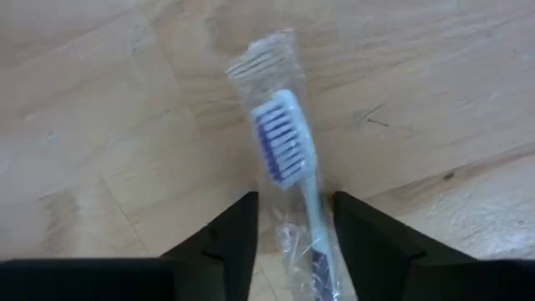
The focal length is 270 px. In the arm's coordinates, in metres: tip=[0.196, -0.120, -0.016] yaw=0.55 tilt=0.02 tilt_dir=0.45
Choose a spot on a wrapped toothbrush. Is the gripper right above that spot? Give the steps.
Wrapped toothbrush: pixel (288, 159)
Spot straight below the gripper: (294, 200)
Offset right in the picture ~ -0.003 m
Offset up in the picture ~ 0.023 m
Picture right, in the arm's axes = (cos(yaw), sin(yaw)) = (cos(0.55), sin(0.55)) = (0.853, 0.523)
Picture up, in the arm's axes = (-sin(yaw), cos(yaw)) = (-0.523, 0.853)
Move = offset right * picture right + offset up * picture up = -0.003 * (0.853, 0.523) + 0.023 * (-0.523, 0.853) = (-0.015, 0.018) m
Target = tip + move = (0.196, -0.120) + (-0.015, 0.018) = (0.181, -0.102) m
Distance to move = sqrt((-0.015)**2 + 0.018**2) = 0.023 m
Lined up (within 0.02 m)? 0.023 >= 0.02, so no
